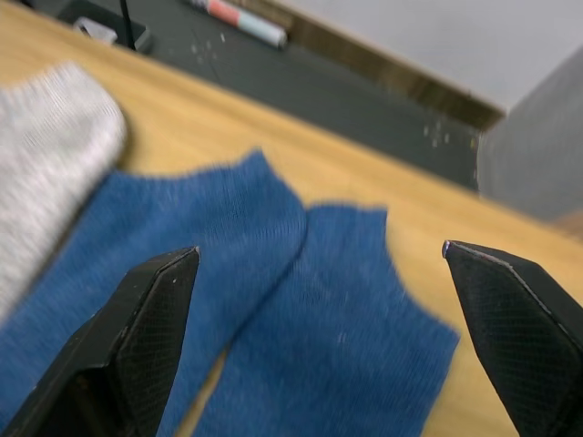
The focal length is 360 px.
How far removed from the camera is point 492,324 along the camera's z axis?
0.266 ft

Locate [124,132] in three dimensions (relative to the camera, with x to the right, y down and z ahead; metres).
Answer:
(-0.085, -0.043, 0.181)

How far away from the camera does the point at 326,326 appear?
0.503 ft

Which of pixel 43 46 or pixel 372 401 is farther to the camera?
pixel 43 46

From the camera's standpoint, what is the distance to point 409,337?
0.157 m

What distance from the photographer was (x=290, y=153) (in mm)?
189

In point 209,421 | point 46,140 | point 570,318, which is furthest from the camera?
point 46,140

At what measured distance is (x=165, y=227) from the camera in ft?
0.522

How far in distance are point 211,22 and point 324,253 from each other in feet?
3.360

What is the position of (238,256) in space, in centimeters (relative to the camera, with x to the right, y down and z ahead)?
(-2.3, 1.7, 15.8)

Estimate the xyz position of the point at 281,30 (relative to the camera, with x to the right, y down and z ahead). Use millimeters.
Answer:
(-26, -514, 970)

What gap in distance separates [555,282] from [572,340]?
0.017 metres

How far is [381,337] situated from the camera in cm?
15.5

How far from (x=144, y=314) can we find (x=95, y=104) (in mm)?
156

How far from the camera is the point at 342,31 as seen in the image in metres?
0.950

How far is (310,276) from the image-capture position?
16.1 centimetres

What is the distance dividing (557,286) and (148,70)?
210 mm

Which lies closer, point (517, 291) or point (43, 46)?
point (517, 291)

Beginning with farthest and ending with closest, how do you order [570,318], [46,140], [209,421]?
[46,140]
[209,421]
[570,318]

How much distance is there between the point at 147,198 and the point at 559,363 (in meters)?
0.158

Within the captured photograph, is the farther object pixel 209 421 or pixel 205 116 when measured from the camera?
pixel 205 116

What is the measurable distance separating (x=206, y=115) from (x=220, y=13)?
3.077ft

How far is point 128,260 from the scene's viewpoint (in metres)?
0.152
